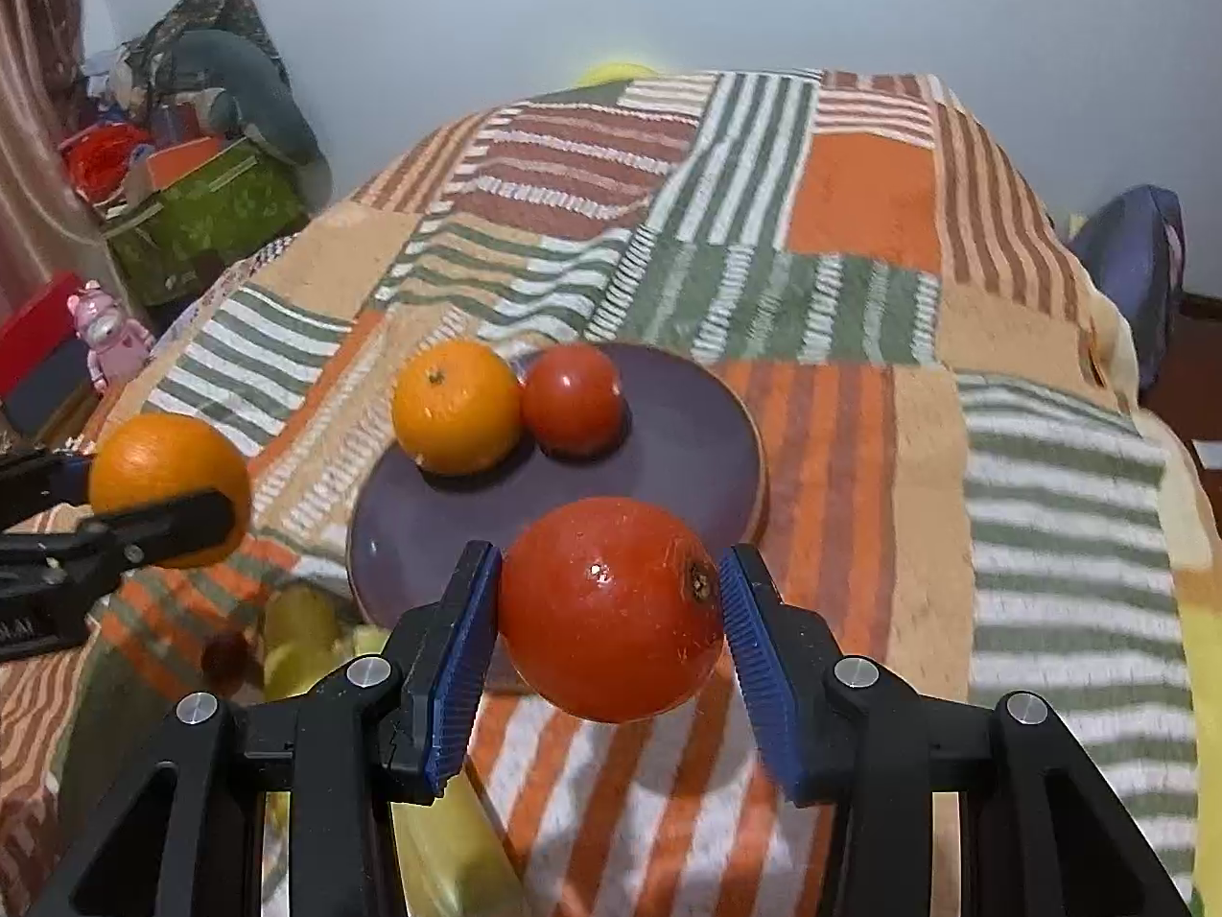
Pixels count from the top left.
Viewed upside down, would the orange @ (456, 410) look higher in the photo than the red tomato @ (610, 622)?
no
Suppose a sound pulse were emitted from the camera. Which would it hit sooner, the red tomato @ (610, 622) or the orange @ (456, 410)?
the red tomato
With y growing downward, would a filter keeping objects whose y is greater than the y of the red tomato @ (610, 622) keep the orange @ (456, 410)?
no
